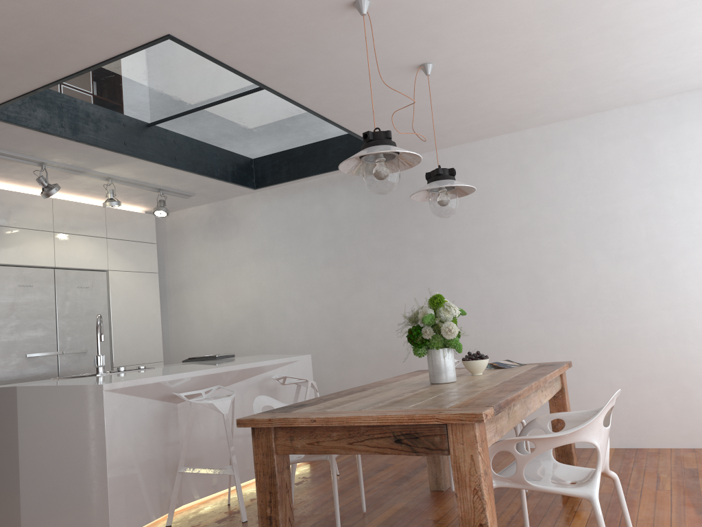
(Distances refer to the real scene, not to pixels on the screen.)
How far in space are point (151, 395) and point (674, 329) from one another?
3.57 m

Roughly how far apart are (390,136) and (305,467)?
10.2 feet

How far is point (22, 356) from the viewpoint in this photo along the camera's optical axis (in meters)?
4.91

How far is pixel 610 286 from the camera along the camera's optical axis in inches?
179

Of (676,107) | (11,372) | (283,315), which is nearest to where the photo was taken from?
(676,107)

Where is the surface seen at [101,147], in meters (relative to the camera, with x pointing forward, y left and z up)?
(4.36, 1.79, 0.83)

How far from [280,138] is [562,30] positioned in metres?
2.83

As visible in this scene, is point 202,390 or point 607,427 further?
point 202,390

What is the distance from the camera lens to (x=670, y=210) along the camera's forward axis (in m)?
4.38

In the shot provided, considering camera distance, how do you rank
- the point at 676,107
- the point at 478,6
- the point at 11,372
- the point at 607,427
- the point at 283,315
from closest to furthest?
the point at 607,427 → the point at 478,6 → the point at 676,107 → the point at 11,372 → the point at 283,315

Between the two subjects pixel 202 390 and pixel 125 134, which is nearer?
pixel 202 390

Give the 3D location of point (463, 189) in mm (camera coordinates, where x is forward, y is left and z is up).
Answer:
(3484, -642, 422)

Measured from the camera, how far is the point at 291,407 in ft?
8.28

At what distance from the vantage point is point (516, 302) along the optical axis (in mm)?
4852

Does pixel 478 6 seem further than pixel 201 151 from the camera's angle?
No

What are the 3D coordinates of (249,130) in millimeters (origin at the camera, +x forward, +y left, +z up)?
(5174, 866, 1135)

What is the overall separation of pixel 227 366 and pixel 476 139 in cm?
270

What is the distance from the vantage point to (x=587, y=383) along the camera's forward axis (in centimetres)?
457

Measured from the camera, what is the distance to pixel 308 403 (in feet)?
8.59

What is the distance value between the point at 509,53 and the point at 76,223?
406cm

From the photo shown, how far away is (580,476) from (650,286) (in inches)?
97.1

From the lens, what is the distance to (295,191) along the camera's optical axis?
5899 mm

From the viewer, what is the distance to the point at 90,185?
209 inches
